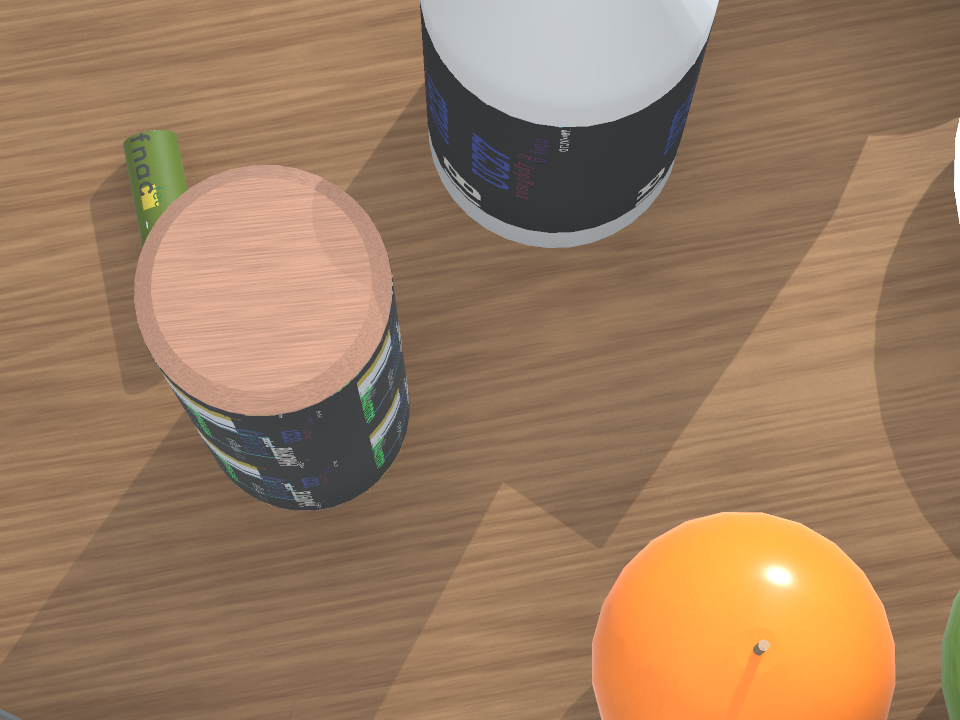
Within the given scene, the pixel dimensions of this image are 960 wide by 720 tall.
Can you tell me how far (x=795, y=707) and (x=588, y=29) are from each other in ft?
0.52

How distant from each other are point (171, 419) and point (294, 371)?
0.14 metres

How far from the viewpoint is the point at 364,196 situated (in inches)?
24.52

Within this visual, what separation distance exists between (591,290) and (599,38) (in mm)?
134

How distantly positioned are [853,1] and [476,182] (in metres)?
0.12

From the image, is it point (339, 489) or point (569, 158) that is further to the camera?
point (339, 489)

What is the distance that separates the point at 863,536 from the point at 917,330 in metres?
0.06

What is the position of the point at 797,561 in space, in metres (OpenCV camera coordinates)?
(0.073, 0.046, 0.541)

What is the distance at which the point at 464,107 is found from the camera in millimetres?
537

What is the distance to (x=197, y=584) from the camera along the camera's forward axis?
23.64 inches

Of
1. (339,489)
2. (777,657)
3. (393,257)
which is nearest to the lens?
(777,657)

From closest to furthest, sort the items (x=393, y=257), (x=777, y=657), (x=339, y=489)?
(x=777, y=657) → (x=339, y=489) → (x=393, y=257)

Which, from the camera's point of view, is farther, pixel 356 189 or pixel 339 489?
pixel 356 189

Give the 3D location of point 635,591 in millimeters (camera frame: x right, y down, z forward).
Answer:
(36, 54, 548)

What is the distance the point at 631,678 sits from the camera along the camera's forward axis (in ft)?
1.77

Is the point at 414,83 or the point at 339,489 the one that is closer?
the point at 339,489

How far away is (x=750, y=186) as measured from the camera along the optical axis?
62.4 cm

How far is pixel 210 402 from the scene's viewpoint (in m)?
0.48

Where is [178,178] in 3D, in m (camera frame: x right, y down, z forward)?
(-0.078, -0.047, 0.612)

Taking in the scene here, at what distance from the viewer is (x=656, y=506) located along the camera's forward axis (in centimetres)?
60.5

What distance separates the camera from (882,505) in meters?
0.60

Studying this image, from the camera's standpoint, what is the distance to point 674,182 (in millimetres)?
624

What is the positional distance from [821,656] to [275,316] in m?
0.15
